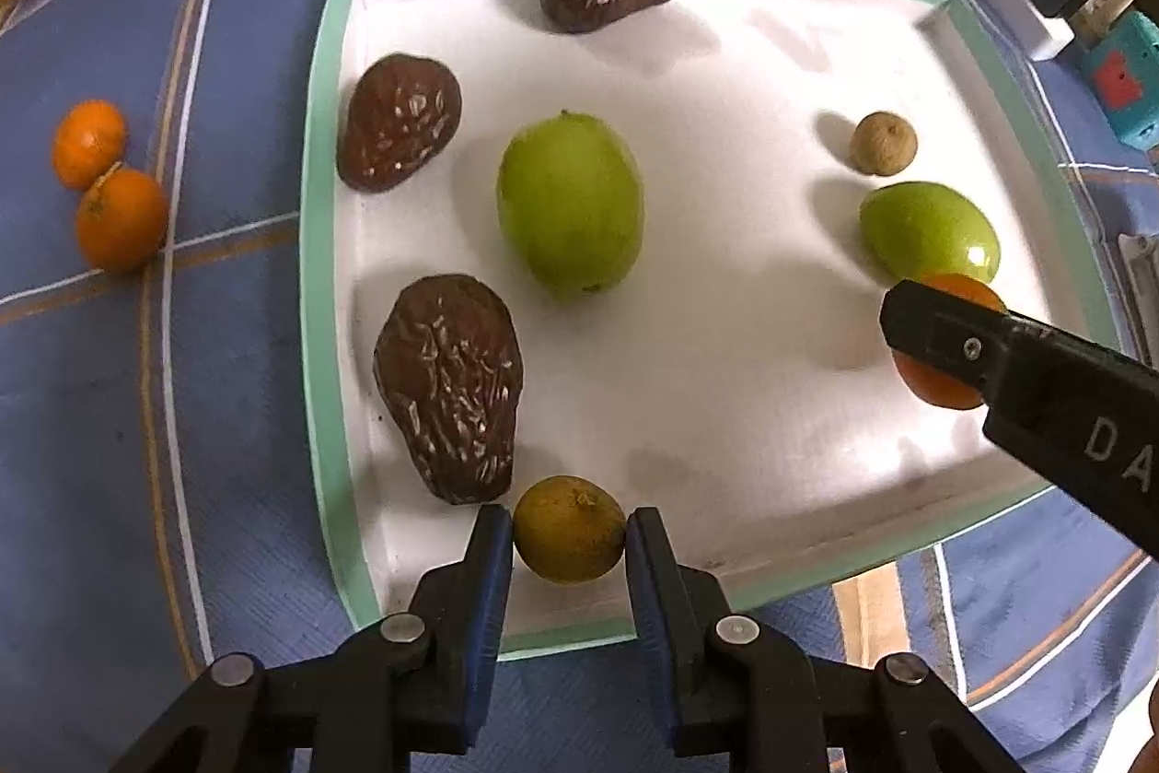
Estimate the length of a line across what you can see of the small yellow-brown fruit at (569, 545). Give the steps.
Physical size ≈ 2.5 cm
Endpoints: (569, 475), (569, 584)
Apparent size = 584 - 475 = 109 px
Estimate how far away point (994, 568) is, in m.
0.156
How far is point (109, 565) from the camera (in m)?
0.134
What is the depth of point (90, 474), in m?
0.140
